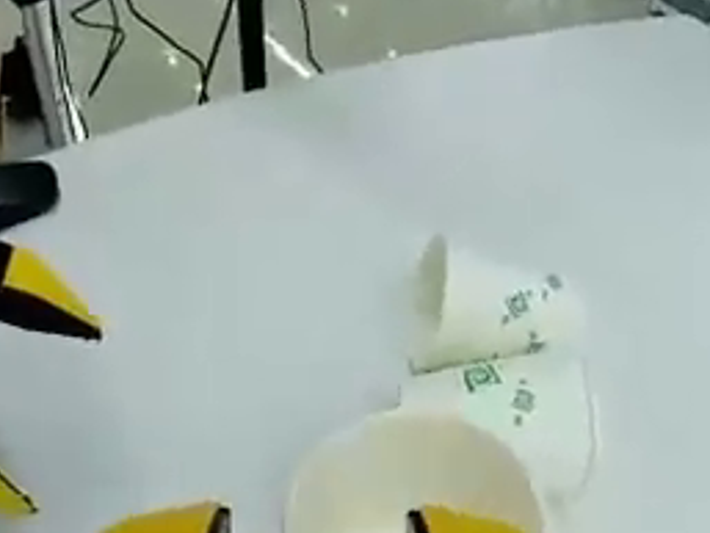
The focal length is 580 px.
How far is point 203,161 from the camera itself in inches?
17.88

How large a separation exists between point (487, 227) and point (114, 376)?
0.271 meters

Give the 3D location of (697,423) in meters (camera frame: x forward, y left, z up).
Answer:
(0.297, -0.206, -0.096)

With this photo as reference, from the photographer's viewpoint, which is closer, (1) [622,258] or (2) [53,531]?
(2) [53,531]

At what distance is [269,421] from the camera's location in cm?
29.2

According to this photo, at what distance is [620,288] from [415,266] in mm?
146

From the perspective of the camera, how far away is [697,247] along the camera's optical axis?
1.359 feet

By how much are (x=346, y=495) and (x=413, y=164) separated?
0.339 metres

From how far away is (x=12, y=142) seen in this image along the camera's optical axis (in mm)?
1703

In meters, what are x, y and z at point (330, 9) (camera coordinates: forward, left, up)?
(2.579, 0.106, 1.220)

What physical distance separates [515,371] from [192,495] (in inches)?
6.32

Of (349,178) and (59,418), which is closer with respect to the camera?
(59,418)

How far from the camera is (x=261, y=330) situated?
13.18 inches

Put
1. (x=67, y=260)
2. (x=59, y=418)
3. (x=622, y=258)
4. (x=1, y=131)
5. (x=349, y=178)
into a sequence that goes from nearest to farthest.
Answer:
(x=59, y=418)
(x=67, y=260)
(x=622, y=258)
(x=349, y=178)
(x=1, y=131)

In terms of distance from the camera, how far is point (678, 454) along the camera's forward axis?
28.3 cm

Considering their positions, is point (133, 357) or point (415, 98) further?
point (415, 98)

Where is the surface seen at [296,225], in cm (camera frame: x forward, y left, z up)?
(40.4, 4.0, 2.9)

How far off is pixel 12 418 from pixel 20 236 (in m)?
0.161

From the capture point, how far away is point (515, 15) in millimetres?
2691

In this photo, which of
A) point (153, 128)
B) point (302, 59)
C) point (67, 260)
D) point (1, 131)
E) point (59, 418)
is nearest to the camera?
point (59, 418)

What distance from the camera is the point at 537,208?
17.08 inches

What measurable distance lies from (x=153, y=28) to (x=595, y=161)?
245.5 centimetres

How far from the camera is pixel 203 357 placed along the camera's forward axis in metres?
0.317
